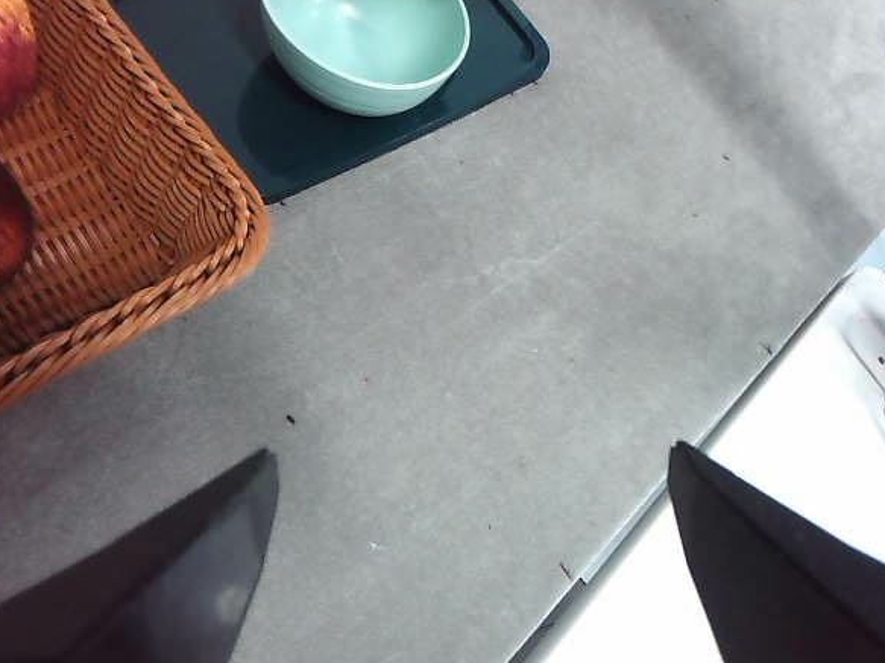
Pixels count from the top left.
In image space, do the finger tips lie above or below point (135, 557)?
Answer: In the image, the finger tips are above point (135, 557).
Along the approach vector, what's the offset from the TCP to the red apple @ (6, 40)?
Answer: The red apple @ (6, 40): 20.6 cm.
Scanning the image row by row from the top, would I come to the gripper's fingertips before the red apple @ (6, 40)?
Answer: No.
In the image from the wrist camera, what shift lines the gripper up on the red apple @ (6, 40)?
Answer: That's 19.9 cm left and 7.2 cm up.
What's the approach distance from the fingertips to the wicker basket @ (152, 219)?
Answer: 22.4 cm or so.
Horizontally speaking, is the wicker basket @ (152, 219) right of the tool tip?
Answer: No
